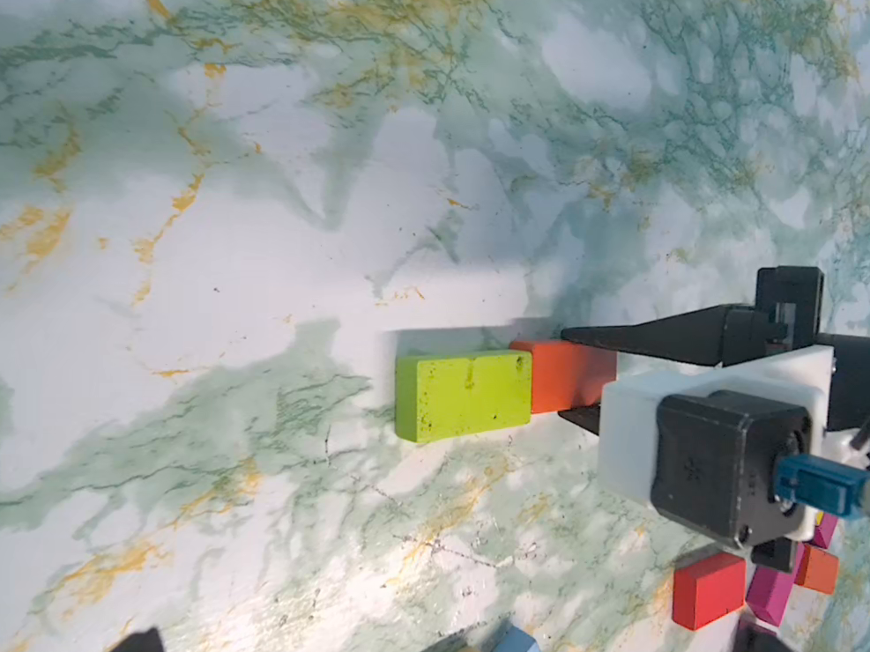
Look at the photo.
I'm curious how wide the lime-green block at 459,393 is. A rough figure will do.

3 centimeters

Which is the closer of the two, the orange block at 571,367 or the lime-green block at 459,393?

The lime-green block

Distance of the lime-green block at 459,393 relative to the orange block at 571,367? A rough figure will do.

7 centimeters

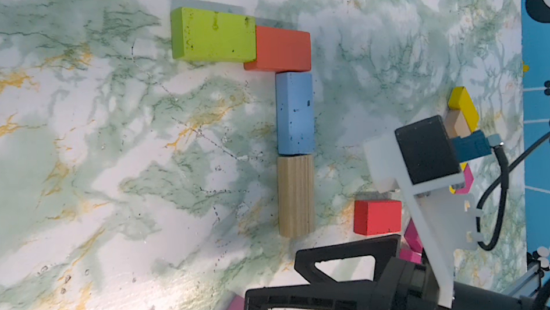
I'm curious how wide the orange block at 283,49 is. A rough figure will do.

3 centimeters

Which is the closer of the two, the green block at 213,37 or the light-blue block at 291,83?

The green block

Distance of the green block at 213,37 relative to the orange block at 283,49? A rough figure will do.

7 centimeters

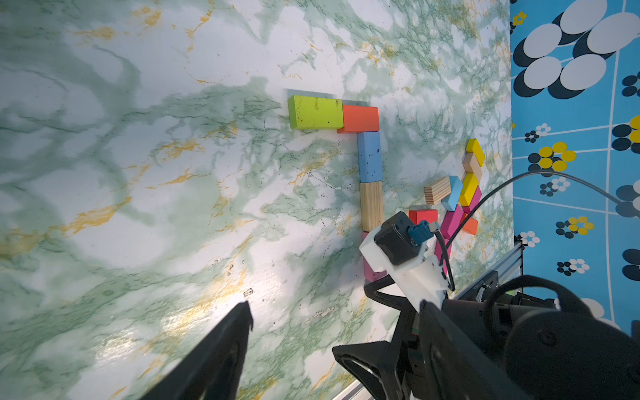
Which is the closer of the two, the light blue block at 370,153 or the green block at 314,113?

The green block

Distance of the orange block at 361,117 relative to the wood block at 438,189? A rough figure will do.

20 centimeters

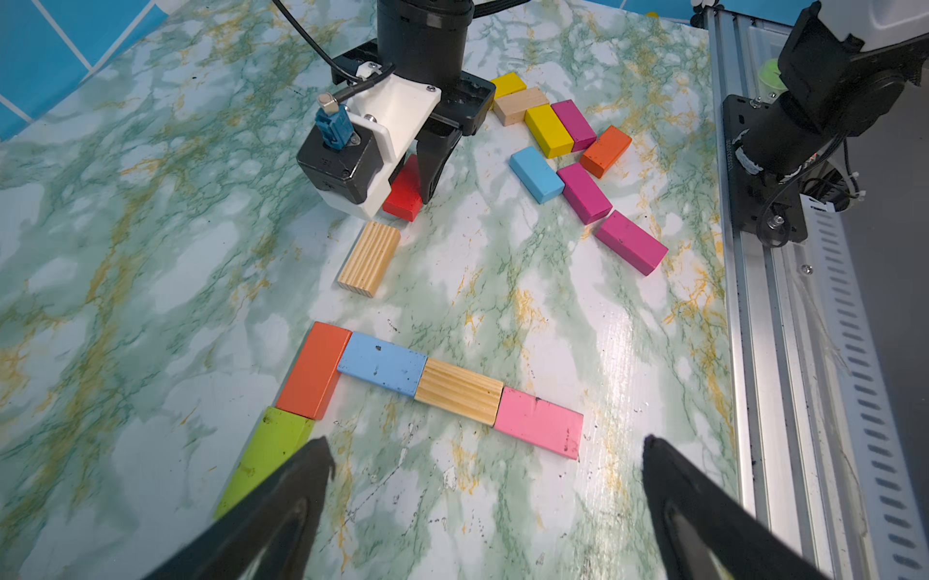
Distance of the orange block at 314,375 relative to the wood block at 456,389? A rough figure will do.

10 centimeters

